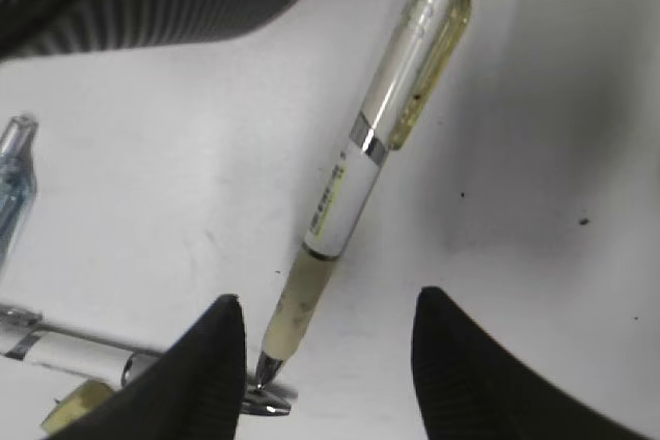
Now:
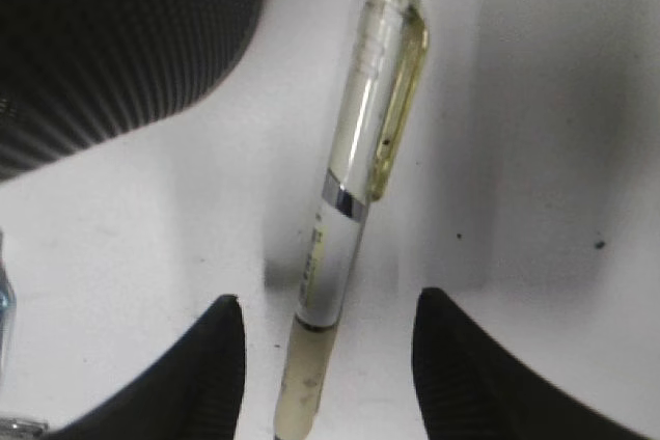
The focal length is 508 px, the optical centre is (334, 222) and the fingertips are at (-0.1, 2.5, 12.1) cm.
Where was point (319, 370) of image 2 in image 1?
[314, 296]
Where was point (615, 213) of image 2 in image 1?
[604, 195]
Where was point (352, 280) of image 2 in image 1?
[360, 219]
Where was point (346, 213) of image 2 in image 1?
[369, 154]
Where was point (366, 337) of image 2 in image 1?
[361, 275]
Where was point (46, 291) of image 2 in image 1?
[67, 186]
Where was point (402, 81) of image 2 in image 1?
[441, 42]
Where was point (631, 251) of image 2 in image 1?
[614, 231]
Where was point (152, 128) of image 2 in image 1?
[201, 46]
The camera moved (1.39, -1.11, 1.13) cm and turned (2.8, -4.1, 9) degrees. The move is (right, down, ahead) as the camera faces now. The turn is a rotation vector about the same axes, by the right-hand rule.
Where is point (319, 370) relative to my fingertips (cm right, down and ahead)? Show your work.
Same point in image 1: (314, 296)
Lens distortion: small
Corrected for the turn = (314, 296) rotated by (-2.8, 4.1, -9) degrees = (364, 321)
Shift in y = 321 - 370 = -49 px
Pixels from centre = 321 - 222 = 99 px
Depth = (focal length × move down - pixels from centre × move ahead) / shift = (508 × (-1.11) - 99 × 1.13) / (-49) = (-563.88 - 111.87) / (-49) = -675.75 / (-49) = 13.8 cm
Right of the camera = (x - centre x) × depth / focal length = (319 - 334) × 13.8 / 508 = -0.4 cm
Down from the camera = (y - centre y) × depth / focal length = (370 - 222) × 13.8 / 508 = 4.0 cm
From the fingertips = (right, down, depth) - fingertips = (-0.4, 4.0, 13.8) - (-0.1, 2.5, 12.1) = (-0.3, 1.5, 1.7) cm
Is that point where the fingertips would close? no
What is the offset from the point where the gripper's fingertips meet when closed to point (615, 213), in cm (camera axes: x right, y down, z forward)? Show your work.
Same point in image 1: (604, 195)
Lens distortion: small
Corrected for the turn = (604, 195) rotated by (-2.8, 4.1, -9) degrees = (645, 173)
Shift in y = 173 - 213 = -40 px
Pixels from centre = 173 - 222 = -49 px
Depth = (focal length × move down - pixels from centre × move ahead) / shift = (508 × (-1.11) - (-49) × 1.13) / (-40) = (-563.88 - (-55.37)) / (-40) = -508.51 / (-40) = 12.7 cm
Right of the camera = (x - centre x) × depth / focal length = (615 - 334) × 12.7 / 508 = 7.0 cm
Down from the camera = (y - centre y) × depth / focal length = (213 - 222) × 12.7 / 508 = -0.2 cm
From the fingertips = (right, down, depth) - fingertips = (7.0, -0.2, 12.7) - (-0.1, 2.5, 12.1) = (7.1, -2.7, 0.6) cm
Is that point where the fingertips would close? no
